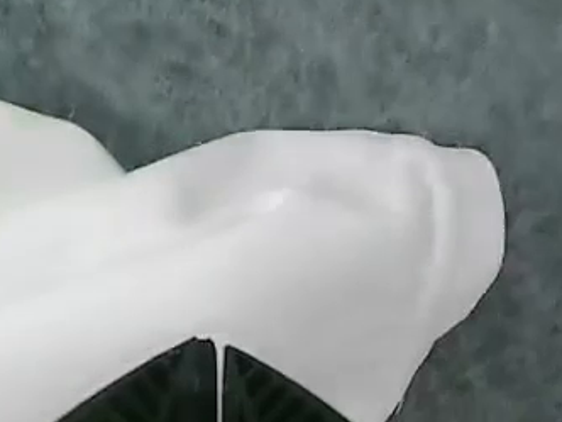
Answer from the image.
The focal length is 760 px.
Is the surface at 493,314 out past 10cm from the camera?
(1) No (2) Yes

(2) Yes

What's the distance to the surface at 508,139 from the camera position?
(1) 23.4cm (2) 14.9cm

(1) 23.4cm

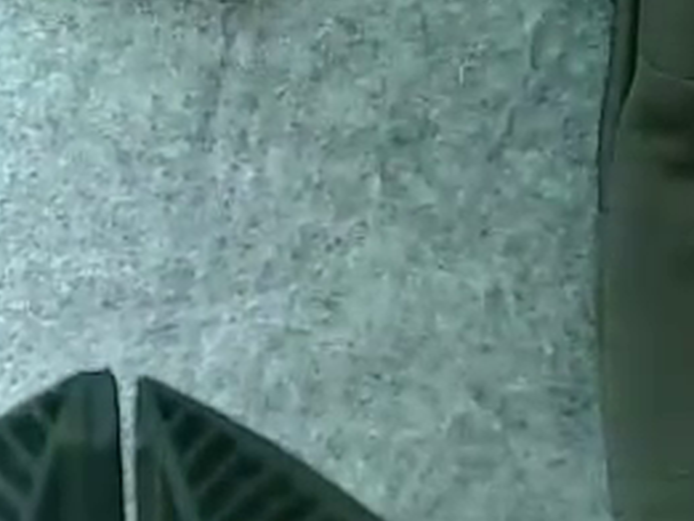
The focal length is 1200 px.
Is the surface at 543,426 out past 30cm from the camera?
(1) Yes (2) No

(2) No

What's the distance to the surface at 51,179 from the camera position?
(1) 16.7cm (2) 25.6cm

(2) 25.6cm

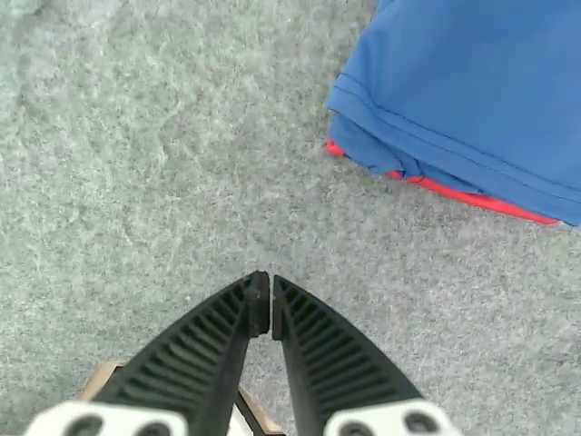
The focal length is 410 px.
Is the red shirt seen at 458,195 out past 10cm from the camera?
(1) Yes (2) No

(1) Yes

What's the distance to the folded blue shirt seen at 471,90 from the camera position?
(1) 46.7cm (2) 14.4cm (3) 31.5cm (4) 21.3cm

(4) 21.3cm

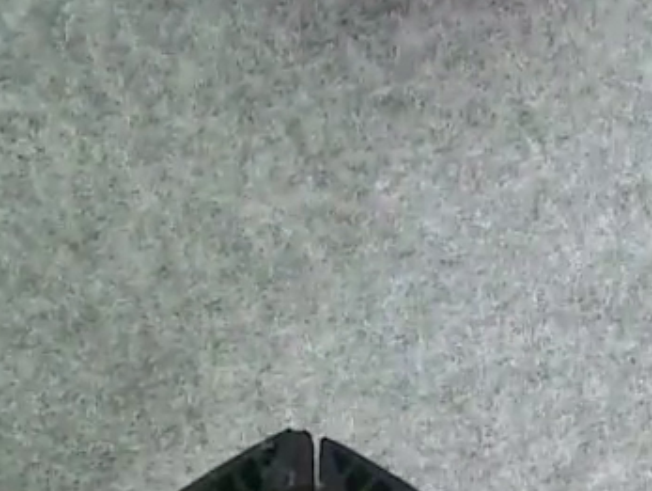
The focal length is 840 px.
Is the surface at 166,369 out past 10cm from the camera?
(1) Yes (2) No

(1) Yes

What's the distance to the surface at 553,318 from the camera position?
(1) 27.2cm (2) 14.3cm

(1) 27.2cm

